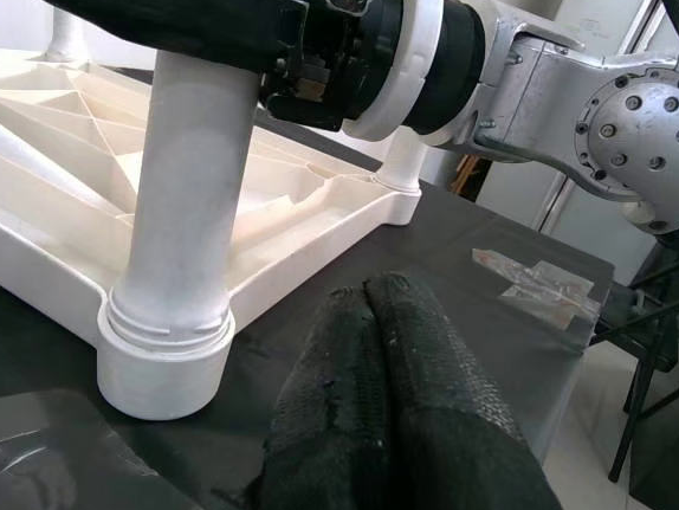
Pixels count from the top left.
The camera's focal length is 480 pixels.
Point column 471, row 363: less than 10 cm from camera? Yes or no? yes
